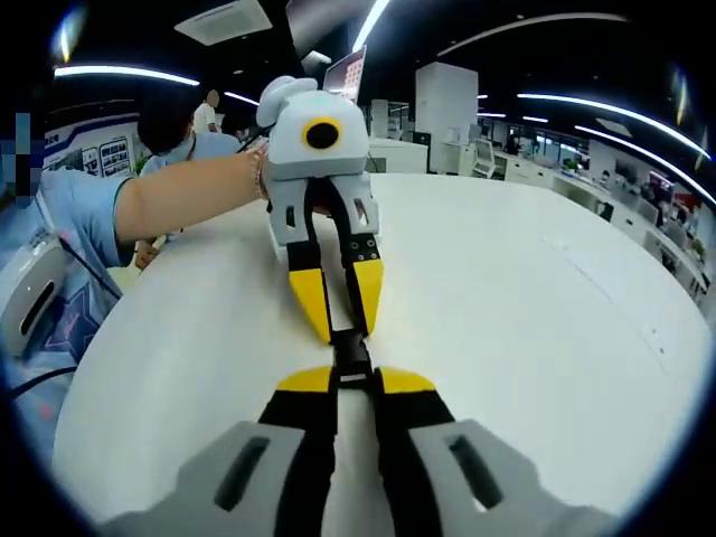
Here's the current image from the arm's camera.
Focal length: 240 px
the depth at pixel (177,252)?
~0.25 metres
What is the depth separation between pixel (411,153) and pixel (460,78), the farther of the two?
~0.99 metres
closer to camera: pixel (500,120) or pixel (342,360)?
pixel (342,360)
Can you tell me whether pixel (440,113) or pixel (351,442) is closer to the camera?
pixel (351,442)
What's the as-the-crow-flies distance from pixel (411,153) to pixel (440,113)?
~2.41 metres
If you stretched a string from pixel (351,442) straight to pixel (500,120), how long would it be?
~5.40 metres
